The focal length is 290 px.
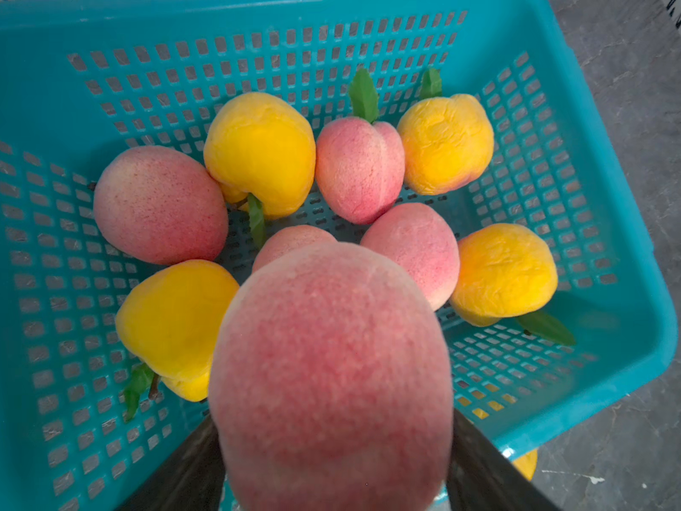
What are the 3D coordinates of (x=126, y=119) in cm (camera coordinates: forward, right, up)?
(17.6, -13.4, 8.0)

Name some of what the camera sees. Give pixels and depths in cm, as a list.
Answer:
- pink peach (331, 375): 6.7 cm

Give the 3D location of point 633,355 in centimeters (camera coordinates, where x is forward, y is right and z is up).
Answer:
(17.6, 17.6, -5.6)

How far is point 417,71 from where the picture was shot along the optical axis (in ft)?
0.764

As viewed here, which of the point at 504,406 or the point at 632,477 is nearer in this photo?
the point at 504,406

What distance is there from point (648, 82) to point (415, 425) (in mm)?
543

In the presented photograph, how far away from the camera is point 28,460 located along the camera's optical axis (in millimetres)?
106

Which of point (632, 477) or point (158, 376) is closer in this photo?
point (158, 376)

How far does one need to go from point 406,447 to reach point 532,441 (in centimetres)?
12.2

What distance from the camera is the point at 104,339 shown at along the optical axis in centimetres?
15.6

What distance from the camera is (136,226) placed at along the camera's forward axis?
15.4 centimetres

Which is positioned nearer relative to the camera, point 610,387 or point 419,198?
point 610,387

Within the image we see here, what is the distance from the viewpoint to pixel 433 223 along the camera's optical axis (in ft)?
0.638

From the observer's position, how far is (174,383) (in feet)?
0.514

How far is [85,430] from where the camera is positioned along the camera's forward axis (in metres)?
0.131

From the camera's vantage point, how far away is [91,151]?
0.570 feet

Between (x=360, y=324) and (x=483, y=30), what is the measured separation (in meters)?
0.250

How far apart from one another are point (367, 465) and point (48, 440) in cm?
14.0
